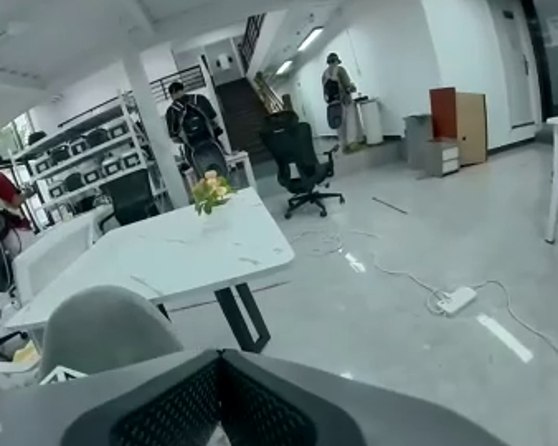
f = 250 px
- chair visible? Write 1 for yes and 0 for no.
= 1
